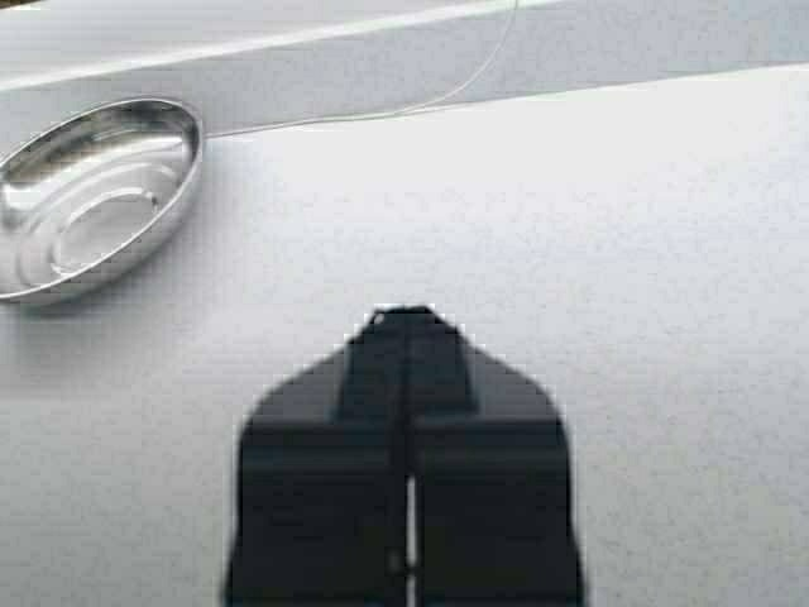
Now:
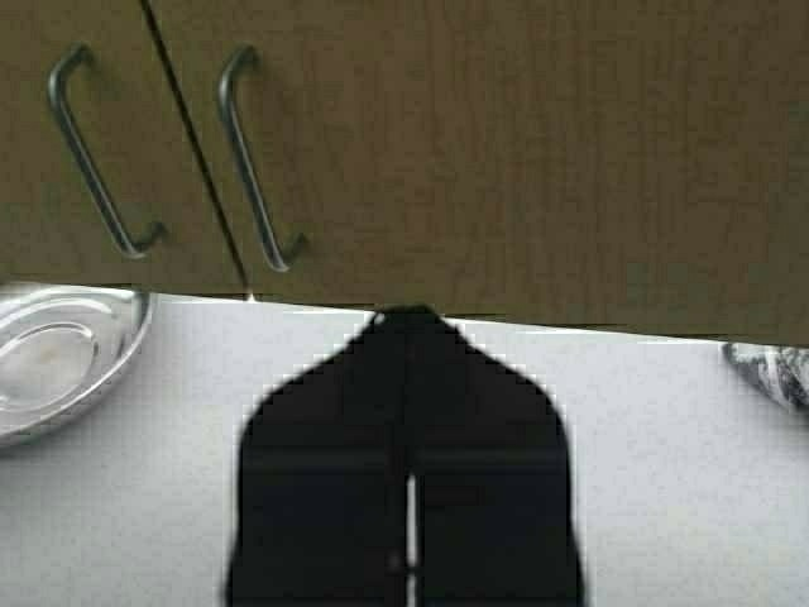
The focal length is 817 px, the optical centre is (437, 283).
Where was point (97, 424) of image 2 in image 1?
[164, 270]
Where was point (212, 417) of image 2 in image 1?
[278, 245]
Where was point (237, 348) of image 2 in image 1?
[297, 182]
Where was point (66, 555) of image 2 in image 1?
[143, 386]
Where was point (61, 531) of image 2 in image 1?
[136, 366]
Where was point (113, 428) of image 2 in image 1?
[179, 271]
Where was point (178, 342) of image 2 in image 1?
[238, 187]
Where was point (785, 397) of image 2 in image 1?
out of view
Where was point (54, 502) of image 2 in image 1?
[128, 343]
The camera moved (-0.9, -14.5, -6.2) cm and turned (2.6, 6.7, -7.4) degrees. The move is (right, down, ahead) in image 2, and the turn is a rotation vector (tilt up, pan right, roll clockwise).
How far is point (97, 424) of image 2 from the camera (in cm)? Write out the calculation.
In image 1: (164, 270)
Lens distortion: small
With the camera's turn undone = (164, 270) rotated by (-2.6, -6.7, 7.4) degrees = (55, 264)
Shift in y = 264 - 424 = -160 px
Pixels from centre = 264 - 283 = -19 px
Depth = (focal length × move down - pixels from centre × move ahead) / shift = (817 × (-14.5) - (-19) × (-6.2)) / (-160) = (-11846.5 - 117.8) / (-160) = -11964.3 / (-160) = 74.8 cm
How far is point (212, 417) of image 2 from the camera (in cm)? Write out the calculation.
In image 1: (278, 245)
Lens distortion: small
With the camera's turn undone = (278, 245) rotated by (-2.6, -6.7, 7.4) degrees = (181, 254)
Shift in y = 254 - 417 = -163 px
Pixels from centre = 254 - 283 = -29 px
Depth = (focal length × move down - pixels from centre × move ahead) / shift = (817 × (-14.5) - (-29) × (-6.2)) / (-163) = (-11846.5 - 179.8) / (-163) = -12026.3 / (-163) = 73.8 cm
